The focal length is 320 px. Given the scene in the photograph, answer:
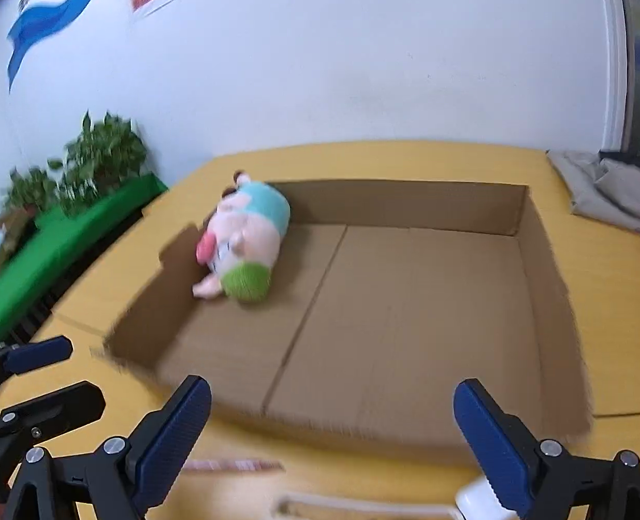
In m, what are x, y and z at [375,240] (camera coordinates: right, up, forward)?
(0.091, 0.033, 0.523)

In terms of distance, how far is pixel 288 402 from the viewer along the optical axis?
31.6cm

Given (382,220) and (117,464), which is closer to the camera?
(117,464)

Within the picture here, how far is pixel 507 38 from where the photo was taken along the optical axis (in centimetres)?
68.9

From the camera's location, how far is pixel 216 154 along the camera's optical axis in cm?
113.9

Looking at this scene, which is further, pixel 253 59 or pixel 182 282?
pixel 253 59

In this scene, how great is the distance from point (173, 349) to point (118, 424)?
0.450 ft

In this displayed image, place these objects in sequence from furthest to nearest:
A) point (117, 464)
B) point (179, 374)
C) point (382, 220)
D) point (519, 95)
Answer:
point (519, 95) > point (382, 220) > point (179, 374) > point (117, 464)

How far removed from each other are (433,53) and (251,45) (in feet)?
1.91

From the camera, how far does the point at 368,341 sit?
0.36 m

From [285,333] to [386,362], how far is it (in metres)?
0.13

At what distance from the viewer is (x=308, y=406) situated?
0.31m

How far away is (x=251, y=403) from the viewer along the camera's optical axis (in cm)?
32.0

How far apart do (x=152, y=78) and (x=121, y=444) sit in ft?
4.36

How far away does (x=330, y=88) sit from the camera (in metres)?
0.93

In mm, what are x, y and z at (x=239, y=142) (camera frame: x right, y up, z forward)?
(-298, 437, 1094)

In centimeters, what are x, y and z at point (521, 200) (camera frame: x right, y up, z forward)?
(33.2, 10.4, 44.6)

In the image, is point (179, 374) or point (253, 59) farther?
point (253, 59)

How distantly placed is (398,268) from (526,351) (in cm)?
21.9

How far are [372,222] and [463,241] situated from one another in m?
0.16

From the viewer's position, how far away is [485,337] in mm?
334

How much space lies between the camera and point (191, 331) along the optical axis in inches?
16.66

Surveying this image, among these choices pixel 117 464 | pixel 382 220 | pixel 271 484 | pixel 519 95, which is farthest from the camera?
pixel 519 95
